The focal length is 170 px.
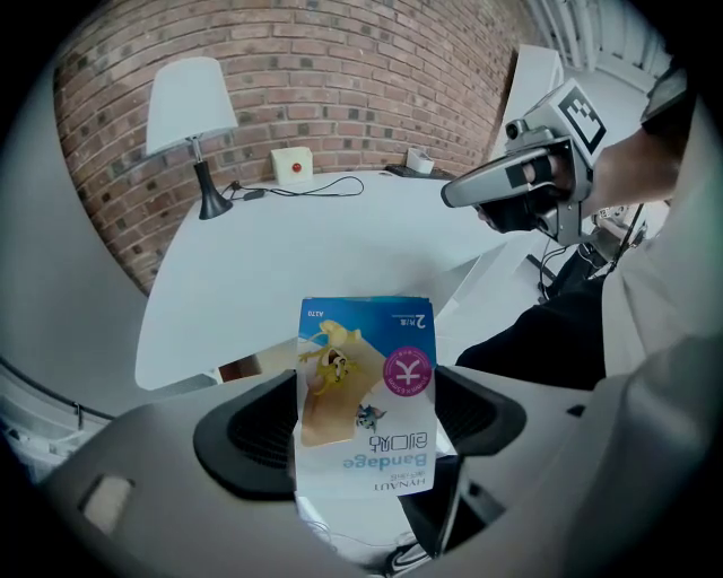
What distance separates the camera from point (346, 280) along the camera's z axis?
0.230 metres

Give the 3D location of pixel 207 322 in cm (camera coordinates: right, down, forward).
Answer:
(-19.2, 4.4, 16.4)

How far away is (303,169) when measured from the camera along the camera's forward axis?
46.9 centimetres

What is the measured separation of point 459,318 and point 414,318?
48.12 inches

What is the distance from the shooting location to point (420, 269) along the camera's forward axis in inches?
10.24

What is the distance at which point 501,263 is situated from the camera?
47.03 inches

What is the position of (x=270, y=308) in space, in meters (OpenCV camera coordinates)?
(-0.111, 0.027, 0.189)

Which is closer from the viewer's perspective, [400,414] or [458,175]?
[400,414]

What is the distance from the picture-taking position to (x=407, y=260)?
272 mm

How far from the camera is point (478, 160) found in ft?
3.231

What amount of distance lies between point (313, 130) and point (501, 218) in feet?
2.172

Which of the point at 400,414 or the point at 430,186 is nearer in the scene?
the point at 400,414

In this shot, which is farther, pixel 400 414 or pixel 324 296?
pixel 324 296

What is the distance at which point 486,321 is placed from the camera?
1.117m

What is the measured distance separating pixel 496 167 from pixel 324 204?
1.199ft

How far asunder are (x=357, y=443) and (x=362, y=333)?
0.210 feet

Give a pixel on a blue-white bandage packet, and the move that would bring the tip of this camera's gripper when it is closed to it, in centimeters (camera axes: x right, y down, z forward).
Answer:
(365,384), offset (-0.7, 0.1, -2.3)

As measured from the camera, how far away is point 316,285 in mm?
220
